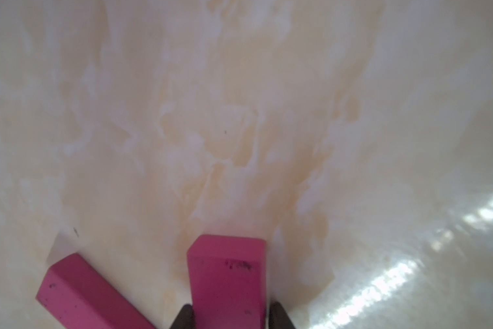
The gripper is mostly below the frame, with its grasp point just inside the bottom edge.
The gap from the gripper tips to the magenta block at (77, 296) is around 7.7 centimeters.
